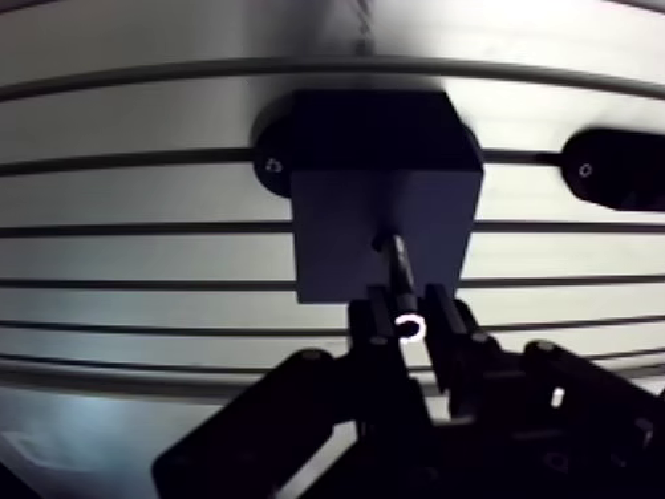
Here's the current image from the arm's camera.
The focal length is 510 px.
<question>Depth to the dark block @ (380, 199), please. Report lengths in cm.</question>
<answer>19.7 centimetres</answer>
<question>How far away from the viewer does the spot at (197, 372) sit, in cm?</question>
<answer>40.1 centimetres</answer>
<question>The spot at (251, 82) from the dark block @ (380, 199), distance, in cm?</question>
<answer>9.1 centimetres</answer>
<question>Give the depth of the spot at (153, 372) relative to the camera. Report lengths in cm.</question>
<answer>40.3 centimetres</answer>
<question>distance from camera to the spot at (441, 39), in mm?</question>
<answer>219 millimetres</answer>
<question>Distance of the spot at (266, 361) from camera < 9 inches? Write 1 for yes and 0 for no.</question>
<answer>0</answer>
